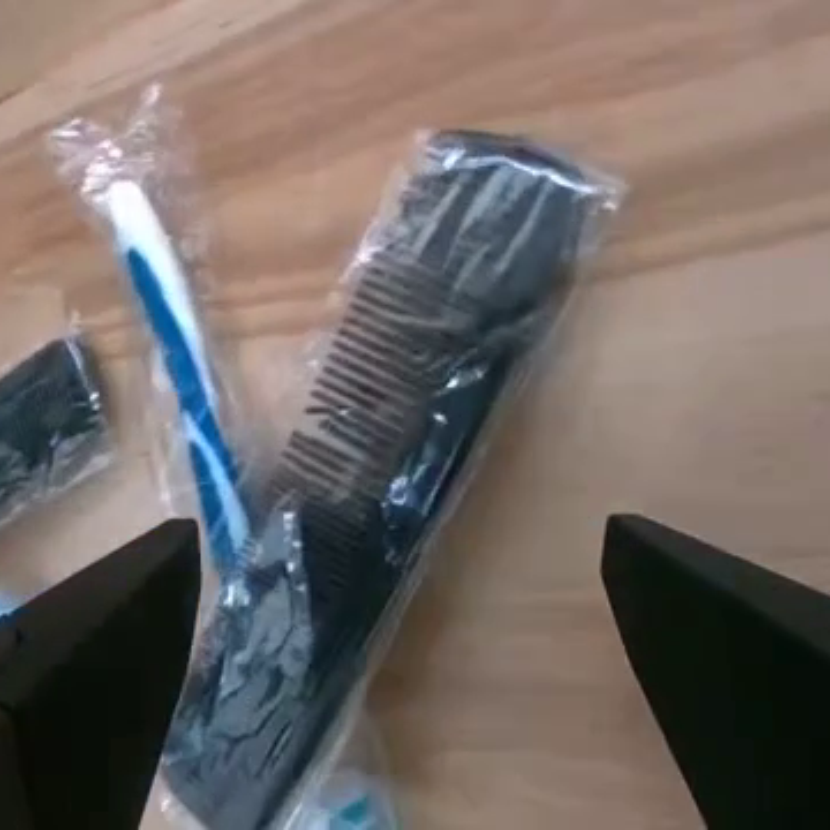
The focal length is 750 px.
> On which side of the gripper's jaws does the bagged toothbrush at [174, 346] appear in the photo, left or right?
left
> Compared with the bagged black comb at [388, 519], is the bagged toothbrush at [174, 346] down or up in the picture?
up
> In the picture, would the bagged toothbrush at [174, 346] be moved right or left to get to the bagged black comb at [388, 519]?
right
